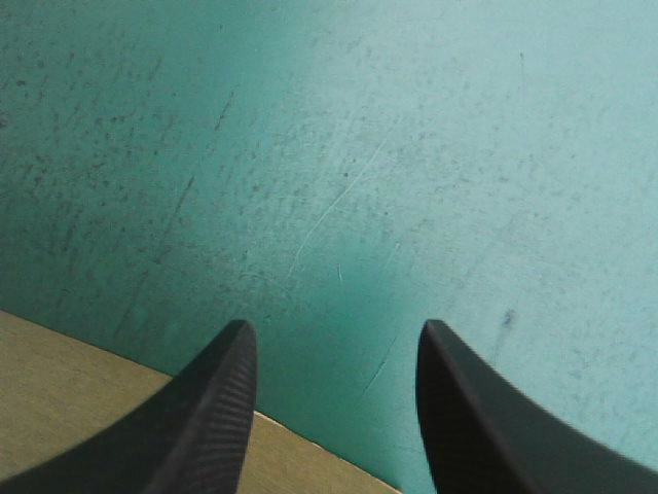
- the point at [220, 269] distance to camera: 28.9cm
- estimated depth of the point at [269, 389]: 28.4cm
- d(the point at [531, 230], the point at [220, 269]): 17.4cm
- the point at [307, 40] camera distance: 29.2cm
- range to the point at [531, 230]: 28.0cm
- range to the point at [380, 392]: 28.1cm
